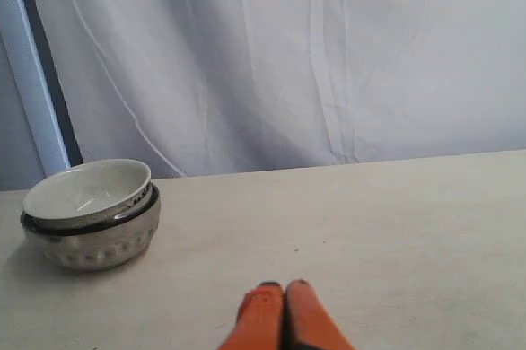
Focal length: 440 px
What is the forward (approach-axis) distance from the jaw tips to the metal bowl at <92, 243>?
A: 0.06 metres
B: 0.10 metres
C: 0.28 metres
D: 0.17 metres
C
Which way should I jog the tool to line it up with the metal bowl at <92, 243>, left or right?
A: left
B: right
A
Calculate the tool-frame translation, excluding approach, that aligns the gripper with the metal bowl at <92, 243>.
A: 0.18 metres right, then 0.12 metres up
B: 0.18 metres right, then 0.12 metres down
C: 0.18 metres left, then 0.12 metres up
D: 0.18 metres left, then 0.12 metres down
D
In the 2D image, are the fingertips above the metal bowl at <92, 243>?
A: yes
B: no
B
